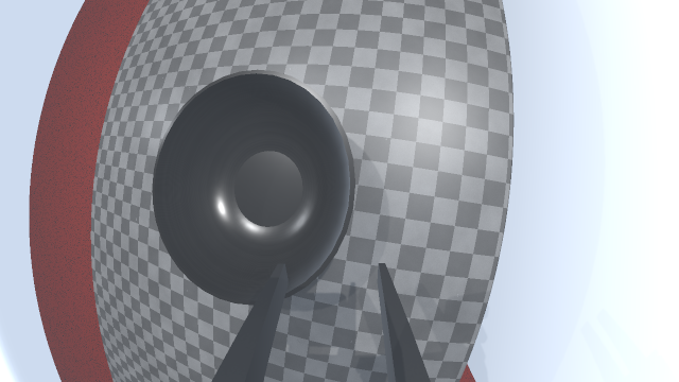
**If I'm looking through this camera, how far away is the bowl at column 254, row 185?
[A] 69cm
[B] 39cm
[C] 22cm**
[C]

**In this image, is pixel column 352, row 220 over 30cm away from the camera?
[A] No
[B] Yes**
[A]

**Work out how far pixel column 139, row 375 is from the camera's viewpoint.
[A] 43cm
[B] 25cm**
[B]

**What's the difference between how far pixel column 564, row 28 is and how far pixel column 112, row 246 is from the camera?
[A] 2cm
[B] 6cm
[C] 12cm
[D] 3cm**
[C]

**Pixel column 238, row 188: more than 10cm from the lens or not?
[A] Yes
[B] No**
[A]

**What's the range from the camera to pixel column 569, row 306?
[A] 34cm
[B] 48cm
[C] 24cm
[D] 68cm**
[A]

